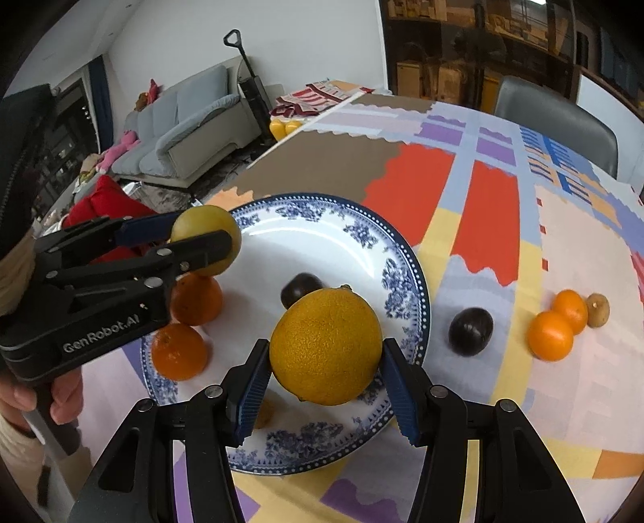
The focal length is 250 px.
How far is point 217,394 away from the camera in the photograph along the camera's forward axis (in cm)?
7.1

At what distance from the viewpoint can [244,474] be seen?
0.111 meters

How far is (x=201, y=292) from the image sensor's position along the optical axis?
0.153 metres

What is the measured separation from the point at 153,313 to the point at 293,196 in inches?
6.82

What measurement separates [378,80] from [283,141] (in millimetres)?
1325

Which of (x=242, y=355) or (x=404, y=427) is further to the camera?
(x=242, y=355)

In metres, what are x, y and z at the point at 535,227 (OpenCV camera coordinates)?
(0.210, -0.051, 0.179)

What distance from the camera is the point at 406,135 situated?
0.989 feet

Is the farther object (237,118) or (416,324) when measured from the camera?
(237,118)

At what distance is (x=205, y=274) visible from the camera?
15.6 cm

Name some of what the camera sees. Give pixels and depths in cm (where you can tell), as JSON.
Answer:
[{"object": "large orange fruit", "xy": [326, 345], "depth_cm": 9.5}, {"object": "small brown fruit", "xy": [598, 309]}]

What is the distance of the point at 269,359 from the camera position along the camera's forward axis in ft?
0.350

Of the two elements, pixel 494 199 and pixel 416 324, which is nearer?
pixel 416 324

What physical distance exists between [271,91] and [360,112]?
1681mm

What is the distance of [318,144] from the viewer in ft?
1.025

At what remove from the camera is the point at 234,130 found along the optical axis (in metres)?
1.605

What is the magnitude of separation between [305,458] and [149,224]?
175 millimetres

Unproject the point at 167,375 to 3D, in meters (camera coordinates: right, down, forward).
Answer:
(-0.103, 0.064, 0.129)
